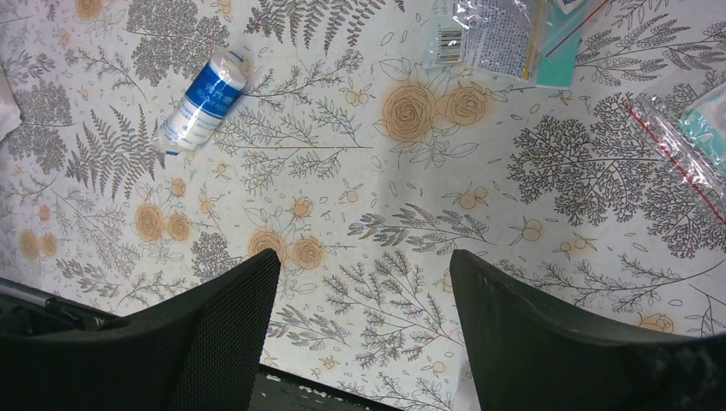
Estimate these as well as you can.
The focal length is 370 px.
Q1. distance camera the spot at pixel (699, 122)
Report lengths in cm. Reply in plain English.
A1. Measured from the camera, the spot at pixel (699, 122) is 21.1 cm away.

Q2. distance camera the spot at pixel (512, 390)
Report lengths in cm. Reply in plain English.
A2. Measured from the camera, the spot at pixel (512, 390) is 8.8 cm away.

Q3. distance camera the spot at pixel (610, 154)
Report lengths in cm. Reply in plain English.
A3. Measured from the camera, the spot at pixel (610, 154) is 23.0 cm away.

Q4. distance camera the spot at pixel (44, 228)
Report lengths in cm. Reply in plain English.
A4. Measured from the camera, the spot at pixel (44, 228) is 44.5 cm away.

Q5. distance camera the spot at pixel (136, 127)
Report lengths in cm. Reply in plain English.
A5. Measured from the camera, the spot at pixel (136, 127) is 37.3 cm away.

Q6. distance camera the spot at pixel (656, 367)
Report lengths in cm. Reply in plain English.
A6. Measured from the camera, the spot at pixel (656, 367) is 4.7 cm away.

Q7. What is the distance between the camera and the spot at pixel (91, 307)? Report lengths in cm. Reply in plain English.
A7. From where the picture was taken, the spot at pixel (91, 307) is about 42.8 cm away.

